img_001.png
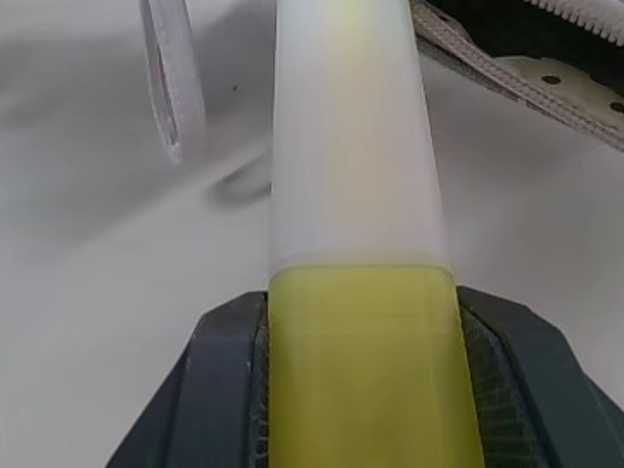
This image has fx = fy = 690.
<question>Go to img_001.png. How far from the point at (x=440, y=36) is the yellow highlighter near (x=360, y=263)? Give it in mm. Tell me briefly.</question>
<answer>Around 84 millimeters, point to point.</answer>
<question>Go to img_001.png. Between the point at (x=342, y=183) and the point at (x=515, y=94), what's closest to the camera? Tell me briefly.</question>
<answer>I'd say the point at (x=342, y=183).</answer>
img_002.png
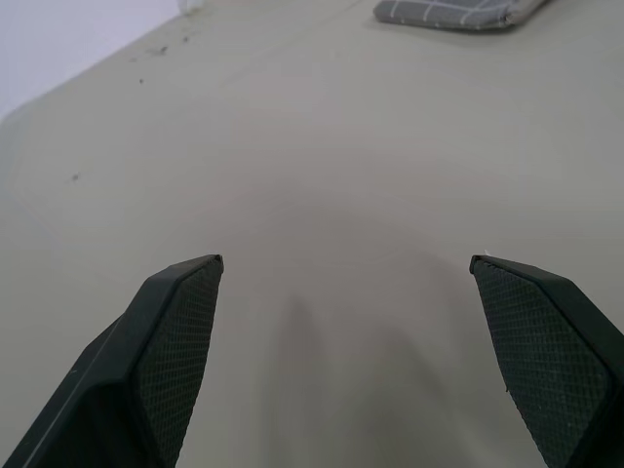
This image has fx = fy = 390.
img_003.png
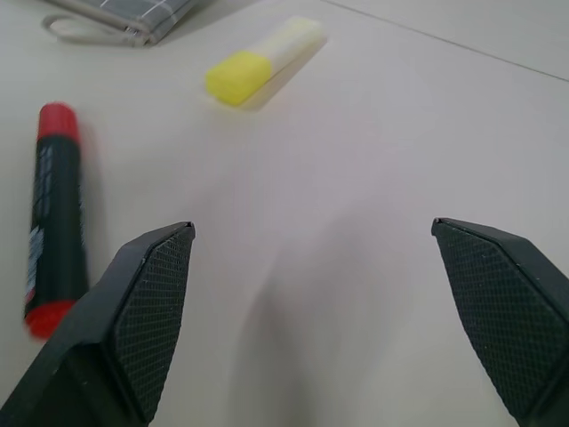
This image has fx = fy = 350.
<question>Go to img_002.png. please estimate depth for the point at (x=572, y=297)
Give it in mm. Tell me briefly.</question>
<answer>Roughly 71 millimeters.</answer>
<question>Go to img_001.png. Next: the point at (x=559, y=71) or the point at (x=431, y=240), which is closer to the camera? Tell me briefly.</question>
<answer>The point at (x=431, y=240).</answer>
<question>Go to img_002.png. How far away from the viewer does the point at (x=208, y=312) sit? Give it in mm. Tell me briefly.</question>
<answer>The camera is 91 millimeters from the point at (x=208, y=312).</answer>
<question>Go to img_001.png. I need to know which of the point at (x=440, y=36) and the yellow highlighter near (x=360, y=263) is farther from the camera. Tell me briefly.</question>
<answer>The point at (x=440, y=36) is more distant.</answer>
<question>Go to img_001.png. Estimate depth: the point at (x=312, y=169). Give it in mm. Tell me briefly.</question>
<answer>101 millimeters from the camera.</answer>
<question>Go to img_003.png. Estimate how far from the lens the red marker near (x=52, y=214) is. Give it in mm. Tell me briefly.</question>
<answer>128 millimeters from the camera.</answer>
